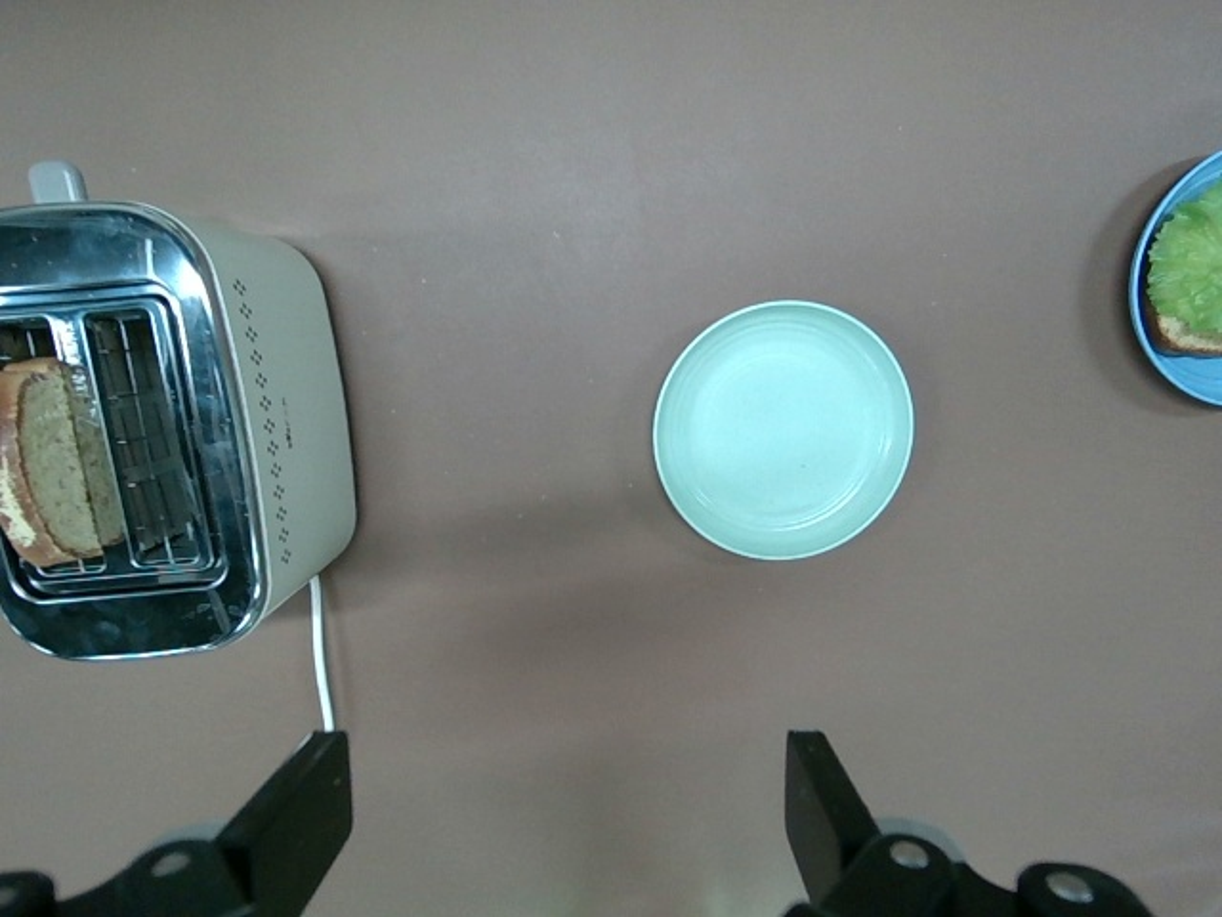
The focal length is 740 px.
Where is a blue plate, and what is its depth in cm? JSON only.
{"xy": [783, 421], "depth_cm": 57.9}
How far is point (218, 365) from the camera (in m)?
0.390
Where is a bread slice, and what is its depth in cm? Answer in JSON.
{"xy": [62, 514], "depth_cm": 37.3}
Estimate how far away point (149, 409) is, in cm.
42.2
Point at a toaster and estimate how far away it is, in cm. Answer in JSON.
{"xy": [188, 325], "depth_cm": 38.4}
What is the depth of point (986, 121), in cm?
54.5
